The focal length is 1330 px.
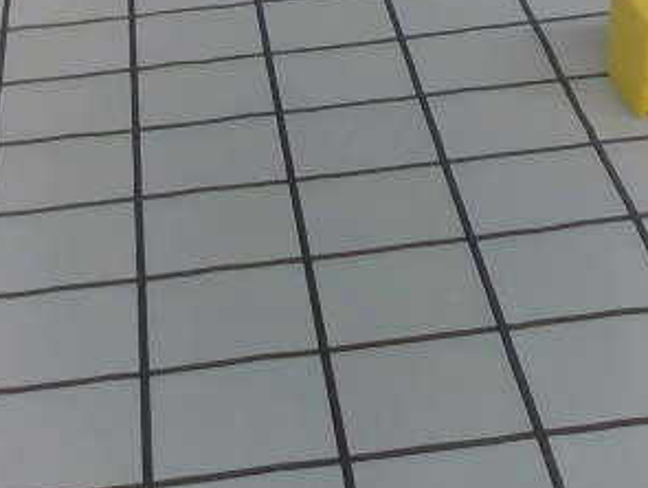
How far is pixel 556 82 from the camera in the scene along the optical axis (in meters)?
0.50

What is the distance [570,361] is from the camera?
37.6cm

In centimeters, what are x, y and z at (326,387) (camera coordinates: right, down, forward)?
(0.1, 4.0, 37.3)

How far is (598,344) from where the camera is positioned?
381 millimetres

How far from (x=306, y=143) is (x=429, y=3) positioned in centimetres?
11.4

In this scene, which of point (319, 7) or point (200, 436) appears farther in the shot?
point (319, 7)

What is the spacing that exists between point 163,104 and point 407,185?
10.7 centimetres

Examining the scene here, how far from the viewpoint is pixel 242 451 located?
1.162 feet

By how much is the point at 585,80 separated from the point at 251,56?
0.13 meters

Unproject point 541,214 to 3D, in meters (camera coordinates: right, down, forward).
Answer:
(0.070, -0.010, 0.433)

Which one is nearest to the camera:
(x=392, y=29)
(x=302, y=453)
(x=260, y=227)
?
(x=302, y=453)

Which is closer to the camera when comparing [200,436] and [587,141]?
[200,436]

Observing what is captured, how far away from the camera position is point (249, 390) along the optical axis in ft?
1.23

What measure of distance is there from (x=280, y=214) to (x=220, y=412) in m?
0.09

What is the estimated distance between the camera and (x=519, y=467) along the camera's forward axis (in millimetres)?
345

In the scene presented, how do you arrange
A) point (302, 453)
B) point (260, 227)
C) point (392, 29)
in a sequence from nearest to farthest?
point (302, 453) < point (260, 227) < point (392, 29)

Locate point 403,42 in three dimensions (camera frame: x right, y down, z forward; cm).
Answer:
(3.1, -7.9, 53.0)

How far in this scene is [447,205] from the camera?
0.44m

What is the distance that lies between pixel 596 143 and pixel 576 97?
3.2 cm

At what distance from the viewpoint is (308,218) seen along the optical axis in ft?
1.44

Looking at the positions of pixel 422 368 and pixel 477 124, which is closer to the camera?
pixel 422 368

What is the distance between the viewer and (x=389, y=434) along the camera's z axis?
357 mm

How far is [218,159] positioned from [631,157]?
14.2 cm
